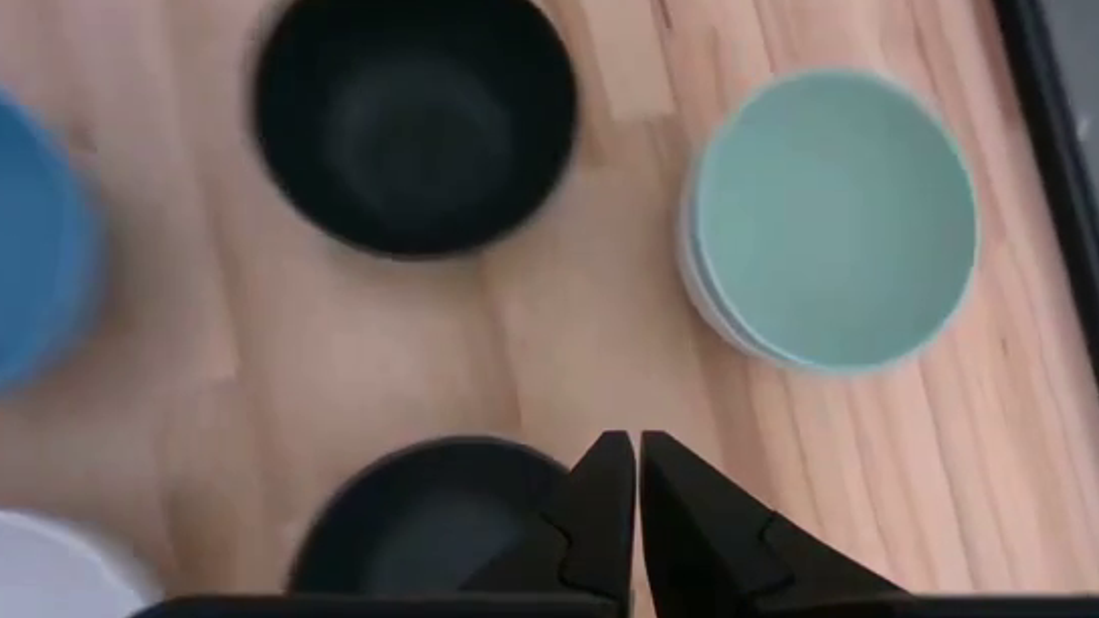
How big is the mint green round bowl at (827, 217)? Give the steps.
Actual span: about 15.3 cm
Edge pixels: (829, 69), (829, 374)
Apparent span = 374 - 69 = 305 px
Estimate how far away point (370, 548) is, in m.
0.319
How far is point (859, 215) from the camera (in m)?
0.374
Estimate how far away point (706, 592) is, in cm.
7.0
